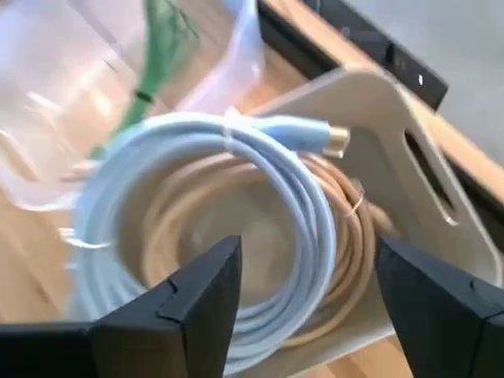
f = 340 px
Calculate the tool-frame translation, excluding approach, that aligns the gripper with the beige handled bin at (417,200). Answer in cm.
Right 7.1 centimeters / down 2.2 centimeters
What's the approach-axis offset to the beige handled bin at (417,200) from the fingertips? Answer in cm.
Roughly 9.4 centimeters
